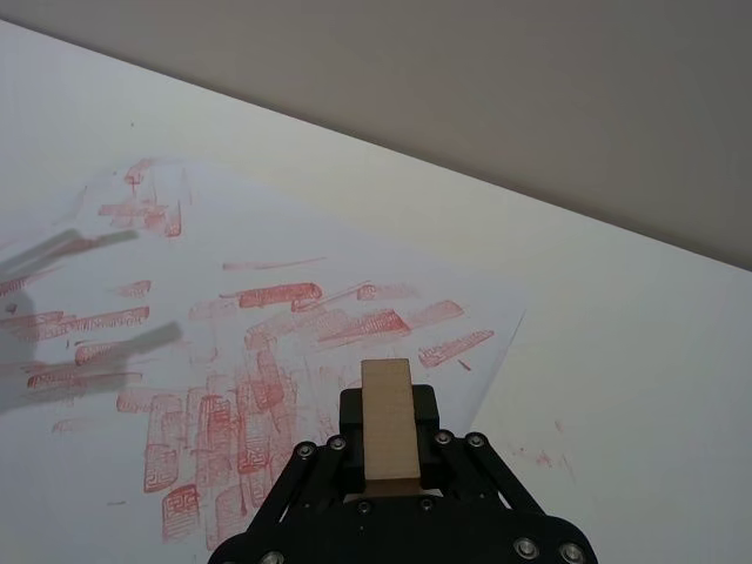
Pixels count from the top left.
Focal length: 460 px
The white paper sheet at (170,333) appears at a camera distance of 22.1 centimetres.
